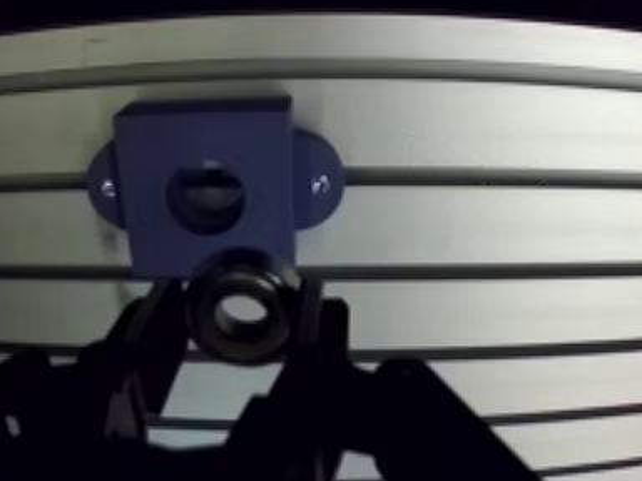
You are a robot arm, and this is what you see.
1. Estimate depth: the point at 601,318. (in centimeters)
32.3cm
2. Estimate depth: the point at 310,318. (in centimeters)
15.4cm
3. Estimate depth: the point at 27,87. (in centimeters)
28.0cm
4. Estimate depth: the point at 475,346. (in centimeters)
34.0cm
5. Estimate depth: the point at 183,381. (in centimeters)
34.4cm
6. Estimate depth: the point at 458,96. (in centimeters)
27.4cm
